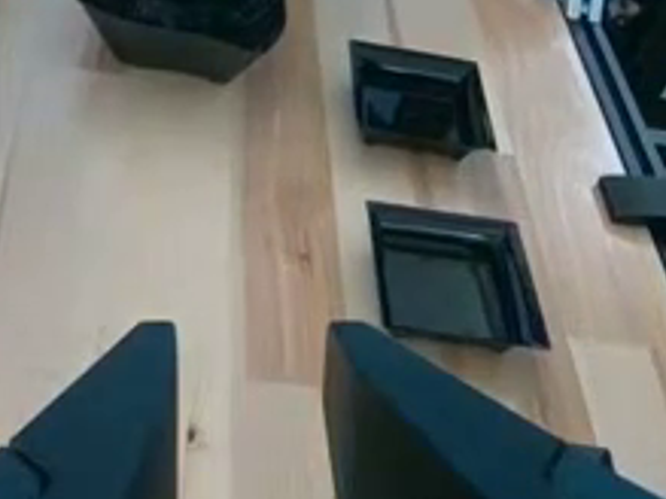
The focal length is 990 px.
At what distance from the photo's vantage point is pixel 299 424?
337mm

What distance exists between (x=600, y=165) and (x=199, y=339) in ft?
0.739

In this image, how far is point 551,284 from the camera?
416 millimetres

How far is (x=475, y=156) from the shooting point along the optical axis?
0.458 m

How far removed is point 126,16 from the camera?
1.372 ft

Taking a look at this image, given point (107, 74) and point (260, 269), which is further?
point (107, 74)

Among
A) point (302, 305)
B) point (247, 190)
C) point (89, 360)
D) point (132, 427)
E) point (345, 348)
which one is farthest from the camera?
point (247, 190)

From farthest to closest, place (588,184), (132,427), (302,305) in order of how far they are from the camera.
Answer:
(588,184) → (302,305) → (132,427)

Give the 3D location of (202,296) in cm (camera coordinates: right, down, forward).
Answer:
(-4.9, 1.7, 36.1)

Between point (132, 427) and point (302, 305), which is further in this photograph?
point (302, 305)

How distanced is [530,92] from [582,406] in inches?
7.18

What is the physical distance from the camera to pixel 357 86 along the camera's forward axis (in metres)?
0.452

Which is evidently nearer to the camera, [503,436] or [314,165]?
[503,436]

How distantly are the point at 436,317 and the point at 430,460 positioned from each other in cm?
30.5

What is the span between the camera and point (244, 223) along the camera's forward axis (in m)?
0.390

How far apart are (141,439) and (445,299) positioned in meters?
0.319

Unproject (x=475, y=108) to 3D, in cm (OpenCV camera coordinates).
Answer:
(6.3, -6.4, 45.9)

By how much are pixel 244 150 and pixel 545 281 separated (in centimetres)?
13.3

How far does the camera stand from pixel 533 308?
1.268 feet

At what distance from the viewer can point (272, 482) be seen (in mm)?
319

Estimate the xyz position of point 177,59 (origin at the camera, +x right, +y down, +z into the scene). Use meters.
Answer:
(-0.069, -0.084, 0.429)

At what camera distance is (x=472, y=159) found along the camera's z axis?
0.456 metres

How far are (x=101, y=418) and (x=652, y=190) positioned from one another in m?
0.417
